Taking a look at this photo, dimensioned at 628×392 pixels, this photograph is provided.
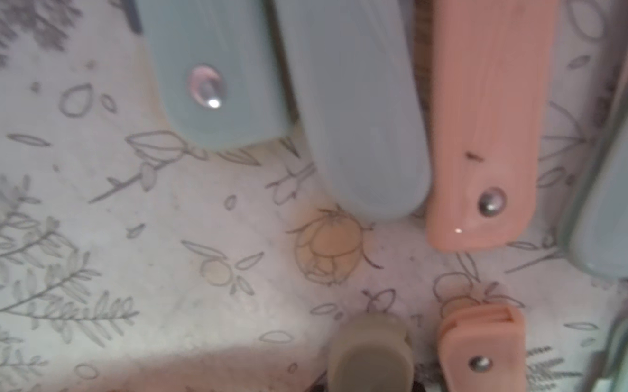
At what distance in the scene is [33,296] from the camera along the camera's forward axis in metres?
0.091

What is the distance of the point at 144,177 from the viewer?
76 mm

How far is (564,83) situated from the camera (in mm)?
57

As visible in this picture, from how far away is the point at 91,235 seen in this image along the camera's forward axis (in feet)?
0.272

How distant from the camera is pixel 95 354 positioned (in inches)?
3.75

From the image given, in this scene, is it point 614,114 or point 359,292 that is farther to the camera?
point 359,292

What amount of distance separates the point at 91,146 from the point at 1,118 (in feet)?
0.056

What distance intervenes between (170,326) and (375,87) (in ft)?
0.251

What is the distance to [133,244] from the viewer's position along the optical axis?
0.082 meters

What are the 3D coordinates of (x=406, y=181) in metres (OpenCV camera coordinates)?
(0.018, -0.002, 0.059)

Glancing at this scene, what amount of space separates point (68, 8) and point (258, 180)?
0.042 metres

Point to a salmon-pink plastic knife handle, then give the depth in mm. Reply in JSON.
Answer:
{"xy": [481, 378], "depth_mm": 74}

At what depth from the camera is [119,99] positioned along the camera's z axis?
72 mm

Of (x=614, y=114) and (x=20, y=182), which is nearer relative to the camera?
(x=614, y=114)

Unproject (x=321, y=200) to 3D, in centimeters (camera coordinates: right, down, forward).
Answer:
(0.2, 0.1, 7.1)

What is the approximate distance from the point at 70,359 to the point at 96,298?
2.3 centimetres

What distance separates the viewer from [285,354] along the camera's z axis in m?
0.087

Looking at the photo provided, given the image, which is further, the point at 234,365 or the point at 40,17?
the point at 234,365
